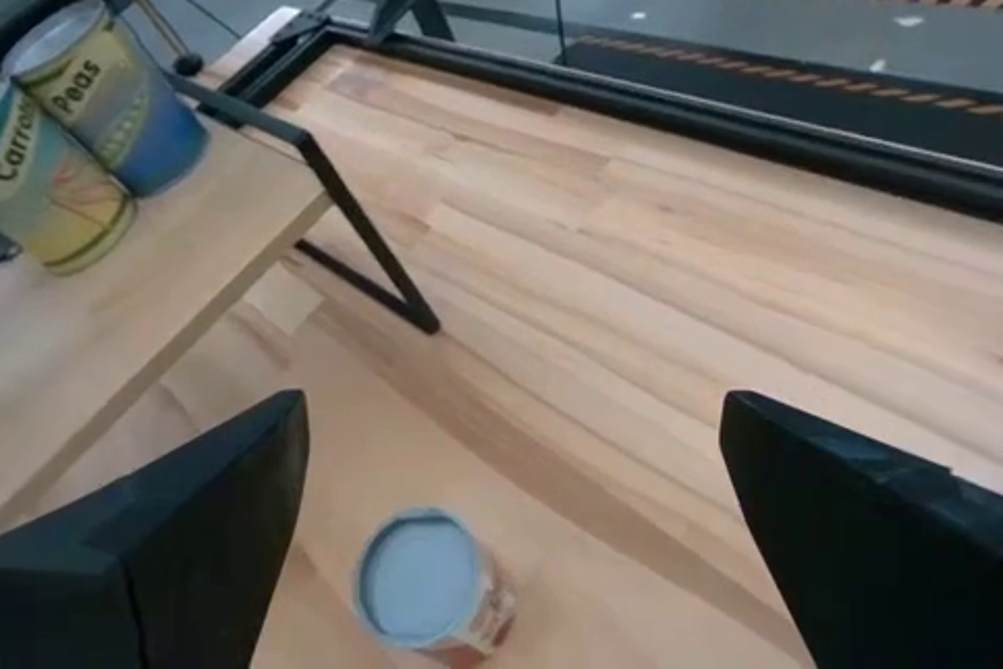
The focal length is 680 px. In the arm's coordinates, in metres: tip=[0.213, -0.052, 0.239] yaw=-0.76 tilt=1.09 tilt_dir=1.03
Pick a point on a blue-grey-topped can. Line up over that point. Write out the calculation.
Blue-grey-topped can: at (432, 593)
Where the gripper would land: below the picture
Error right in the picture ≈ -0.109 m
Error up in the picture ≈ 0.038 m
Picture right, in the arm's axes = (cos(yaw), sin(yaw)) = (cos(-0.76), sin(-0.76)) = (0.725, -0.689)
Picture up, in the arm's axes = (-sin(yaw), cos(yaw)) = (0.689, 0.725)
Move = error right · picture right + error up · picture up = -0.109 · (0.725, -0.689) + 0.038 · (0.689, 0.725) = (-0.053, 0.103) m
Target = tip + move = (0.213, -0.052) + (-0.053, 0.103) = (0.160, 0.051) m
Distance to move = √((-0.053)² + 0.103²) = 0.116 m
Already lined up (within 0.02 m)? 0.116 ≥ 0.02, so no
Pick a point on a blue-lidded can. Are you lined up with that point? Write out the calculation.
Blue-lidded can: at (77, 63)
Where the gripper would land: below the picture
Error right in the picture ≈ -0.246 m
Error up in the picture ≈ 0.279 m
Picture right, in the arm's axes = (cos(yaw), sin(yaw)) = (cos(-0.76), sin(-0.76)) = (0.725, -0.689)
Picture up, in the arm's axes = (-sin(yaw), cos(yaw)) = (0.689, 0.725)
Move = error right · picture right + error up · picture up = -0.246 · (0.725, -0.689) + 0.279 · (0.689, 0.725) = (0.014, 0.372) m
Target = tip + move = (0.213, -0.052) + (0.014, 0.372) = (0.227, 0.320) m
Distance to move = √(0.014² + 0.372²) = 0.372 m
Lined up (within 0.02 m)? 0.372 ≥ 0.02, so no
